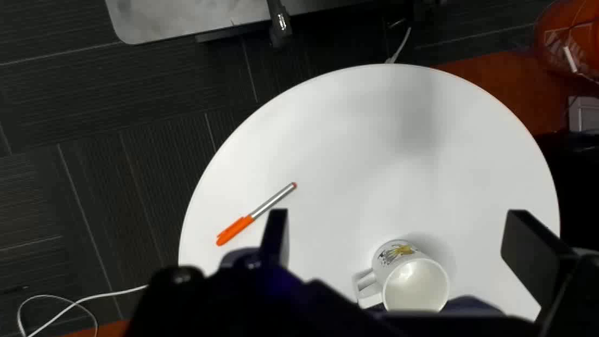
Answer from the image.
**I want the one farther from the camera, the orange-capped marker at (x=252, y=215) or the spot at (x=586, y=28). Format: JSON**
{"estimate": "spot at (x=586, y=28)"}

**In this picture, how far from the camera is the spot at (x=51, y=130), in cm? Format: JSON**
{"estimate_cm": 121.3}

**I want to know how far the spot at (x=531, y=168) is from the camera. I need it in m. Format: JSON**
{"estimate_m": 0.585}

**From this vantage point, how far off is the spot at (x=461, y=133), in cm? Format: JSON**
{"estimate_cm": 56.8}

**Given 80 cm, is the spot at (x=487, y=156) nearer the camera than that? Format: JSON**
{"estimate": true}

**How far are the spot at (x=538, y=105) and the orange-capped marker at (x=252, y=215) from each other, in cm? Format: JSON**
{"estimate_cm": 117.0}

